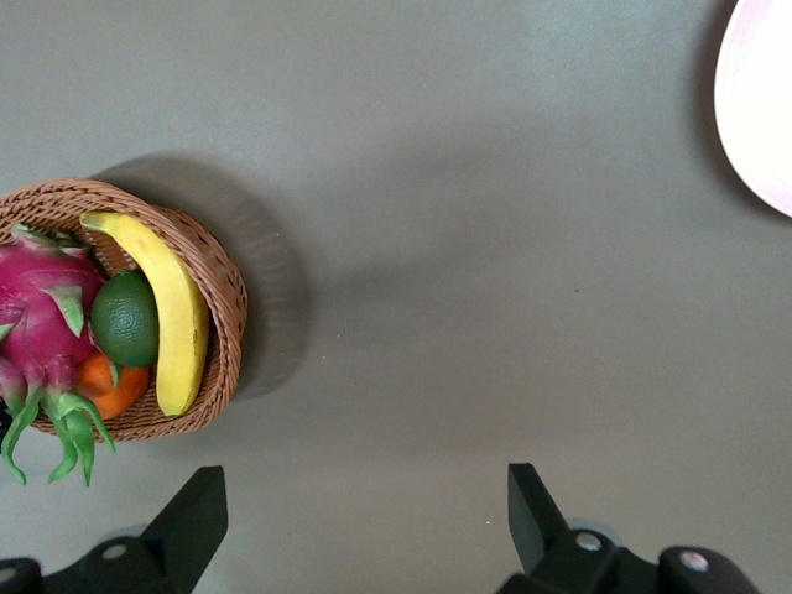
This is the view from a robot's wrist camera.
Q1. If air were blown at the banana from the photo's middle outward, which way would the banana be pushed, right or left?
(A) left
(B) right
A1. (A)

Q2. Which of the image's two halves, left or right, should you print if you want the green fruit at pixel [125, 322] in the print?
(A) left
(B) right
A2. (A)

